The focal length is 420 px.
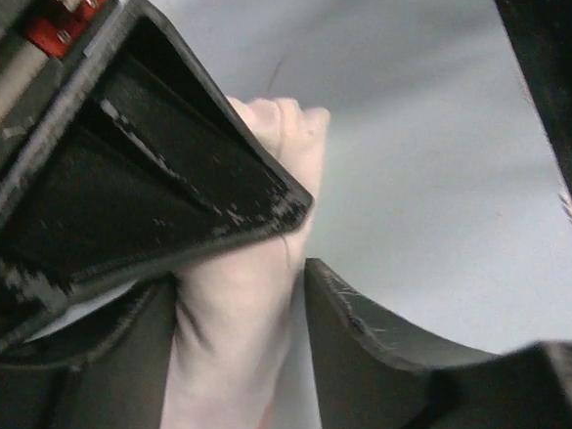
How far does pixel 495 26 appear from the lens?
0.492 ft

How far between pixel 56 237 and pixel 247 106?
7.6 centimetres

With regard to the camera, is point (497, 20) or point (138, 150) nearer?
point (138, 150)

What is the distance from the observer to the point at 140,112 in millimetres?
97

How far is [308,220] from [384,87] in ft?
0.185

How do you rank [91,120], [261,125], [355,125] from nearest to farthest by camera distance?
[91,120] → [261,125] → [355,125]

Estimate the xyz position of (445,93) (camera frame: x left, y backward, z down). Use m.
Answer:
(-0.055, -0.152, -0.042)

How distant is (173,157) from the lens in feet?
0.340

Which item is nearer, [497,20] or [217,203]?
[217,203]

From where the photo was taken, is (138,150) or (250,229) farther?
(250,229)

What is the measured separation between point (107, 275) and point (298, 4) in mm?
132

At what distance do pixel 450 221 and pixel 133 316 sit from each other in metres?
0.107

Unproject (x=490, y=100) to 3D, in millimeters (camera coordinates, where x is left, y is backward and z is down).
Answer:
(-68, -148, -38)

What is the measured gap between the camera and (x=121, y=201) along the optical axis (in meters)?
0.099

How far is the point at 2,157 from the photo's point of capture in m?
0.068

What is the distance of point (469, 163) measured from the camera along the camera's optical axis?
14.7cm

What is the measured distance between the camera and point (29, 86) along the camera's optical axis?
7.1 centimetres

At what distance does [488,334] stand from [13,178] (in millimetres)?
140

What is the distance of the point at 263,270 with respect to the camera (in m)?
0.135

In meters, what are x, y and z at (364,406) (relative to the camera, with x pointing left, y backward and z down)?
(-0.013, -0.074, 0.033)

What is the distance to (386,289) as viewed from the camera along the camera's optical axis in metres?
0.149

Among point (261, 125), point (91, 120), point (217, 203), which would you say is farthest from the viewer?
point (261, 125)
